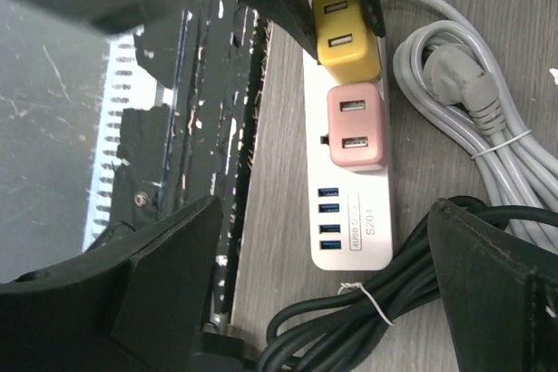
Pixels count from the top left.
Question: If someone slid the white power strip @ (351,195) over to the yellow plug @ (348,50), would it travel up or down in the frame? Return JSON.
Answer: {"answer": "up"}

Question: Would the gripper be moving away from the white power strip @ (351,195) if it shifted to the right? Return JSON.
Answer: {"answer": false}

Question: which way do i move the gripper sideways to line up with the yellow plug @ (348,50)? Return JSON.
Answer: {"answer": "right"}

